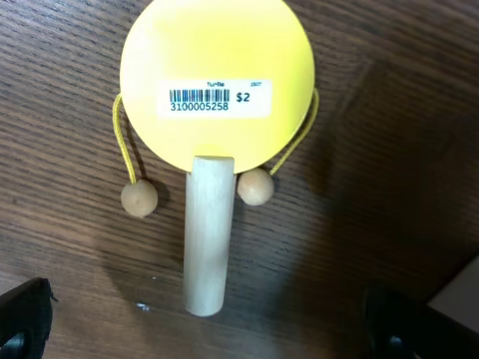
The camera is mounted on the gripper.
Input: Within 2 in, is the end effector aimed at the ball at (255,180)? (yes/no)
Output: Yes.
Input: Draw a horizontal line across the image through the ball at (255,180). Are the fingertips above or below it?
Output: Below.
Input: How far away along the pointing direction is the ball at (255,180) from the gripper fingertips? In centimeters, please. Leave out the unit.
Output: 1.8
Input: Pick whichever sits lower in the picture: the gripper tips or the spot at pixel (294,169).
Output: The gripper tips.
